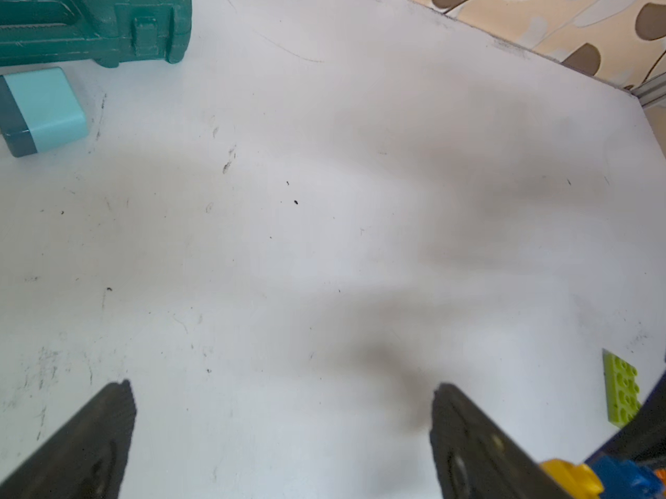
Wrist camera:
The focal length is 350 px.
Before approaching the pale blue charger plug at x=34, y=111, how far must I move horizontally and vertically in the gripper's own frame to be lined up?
146 mm left; 40 mm up.
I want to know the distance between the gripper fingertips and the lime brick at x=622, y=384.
441 mm.
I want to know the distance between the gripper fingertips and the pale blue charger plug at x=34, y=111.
209 mm.
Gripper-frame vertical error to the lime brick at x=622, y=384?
221 mm down.
